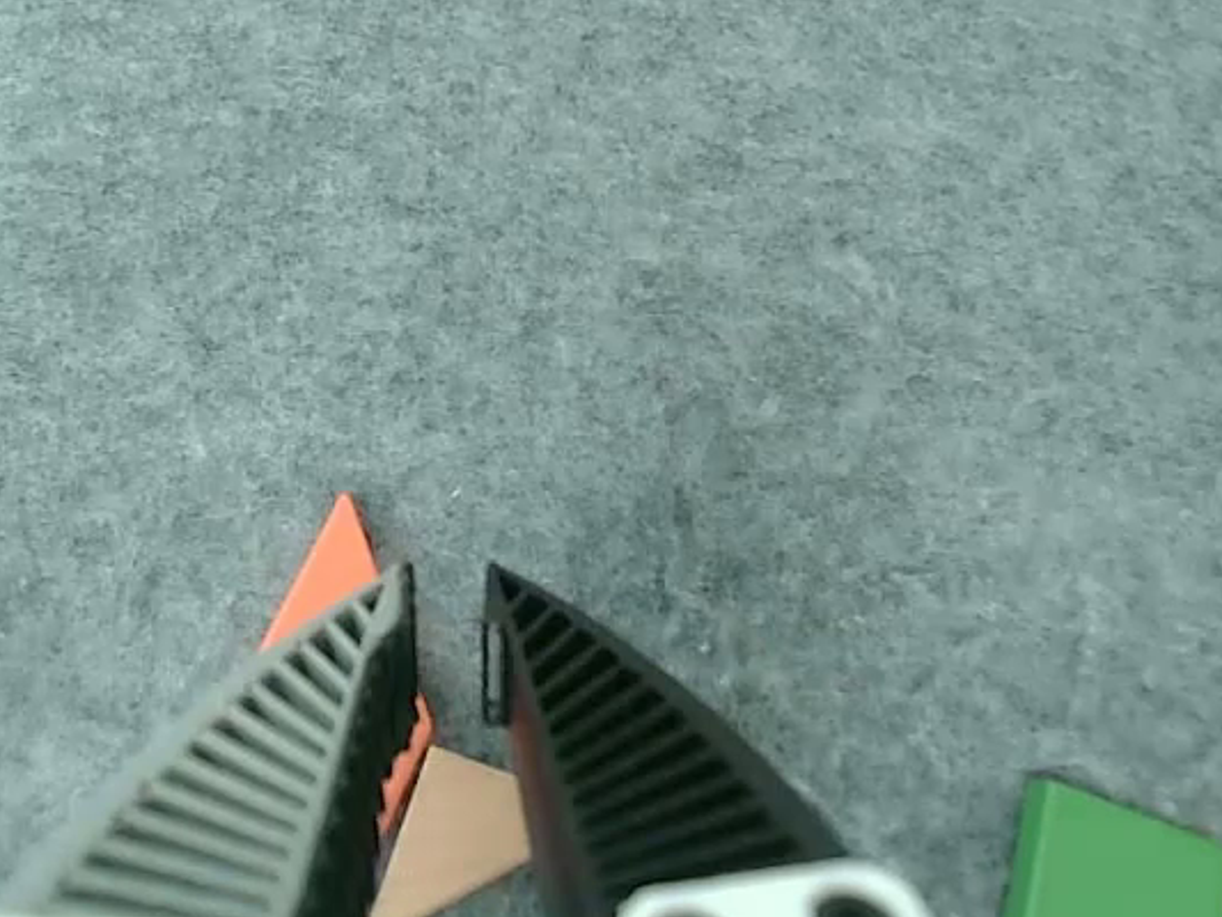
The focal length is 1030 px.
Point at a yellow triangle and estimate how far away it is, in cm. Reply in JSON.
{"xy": [461, 833], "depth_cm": 17.5}
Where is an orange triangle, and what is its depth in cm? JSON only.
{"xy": [340, 562], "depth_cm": 19.0}
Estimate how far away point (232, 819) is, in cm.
8.6
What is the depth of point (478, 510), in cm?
20.8
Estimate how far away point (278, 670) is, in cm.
10.6
